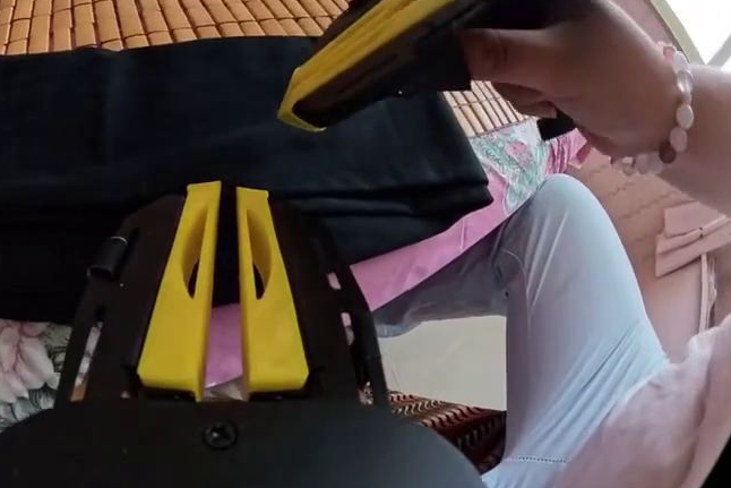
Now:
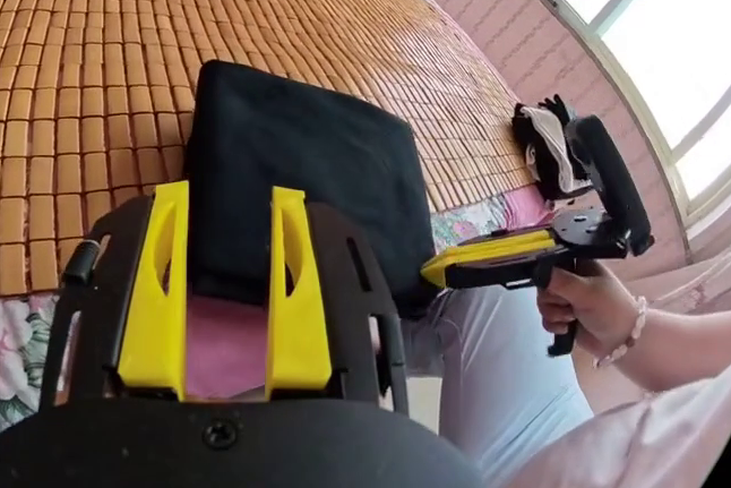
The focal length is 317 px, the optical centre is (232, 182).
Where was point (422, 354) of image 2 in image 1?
[481, 292]
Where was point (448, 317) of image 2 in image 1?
[508, 248]
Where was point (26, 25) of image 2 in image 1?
[11, 4]
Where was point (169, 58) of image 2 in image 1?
[165, 3]
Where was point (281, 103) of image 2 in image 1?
moved
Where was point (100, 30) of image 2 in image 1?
out of view
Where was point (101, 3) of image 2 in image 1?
out of view
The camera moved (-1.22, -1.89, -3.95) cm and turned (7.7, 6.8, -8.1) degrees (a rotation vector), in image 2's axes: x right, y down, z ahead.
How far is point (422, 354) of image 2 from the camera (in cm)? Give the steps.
Match in image 1: (481, 292)
Lens distortion: too large to triangulate
Depth by eye ~ 50.3 cm
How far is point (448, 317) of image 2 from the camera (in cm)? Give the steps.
Match in image 1: (508, 248)
Lens distortion: too large to triangulate
Depth by eye ~ 46.3 cm
